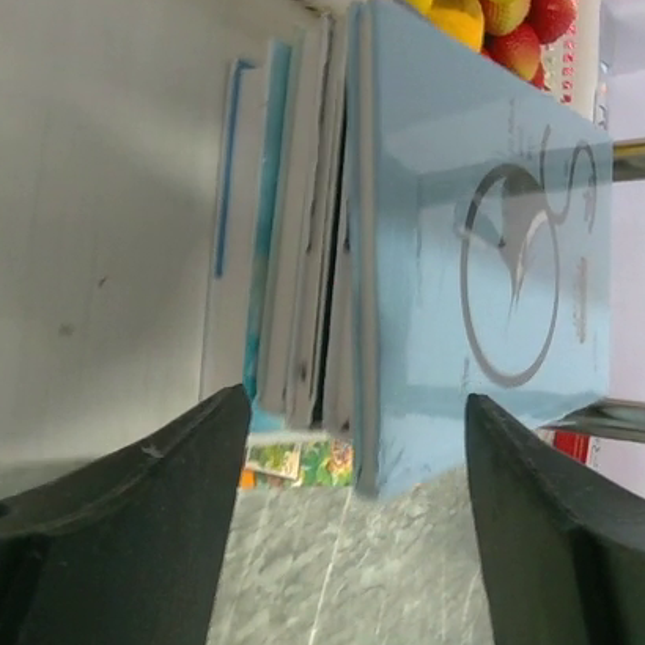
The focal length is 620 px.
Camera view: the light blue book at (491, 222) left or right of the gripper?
Right.
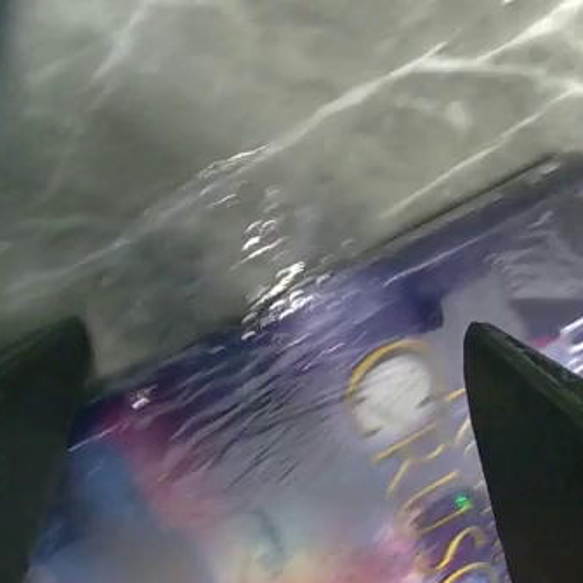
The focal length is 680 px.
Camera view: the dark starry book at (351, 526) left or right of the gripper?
Right.
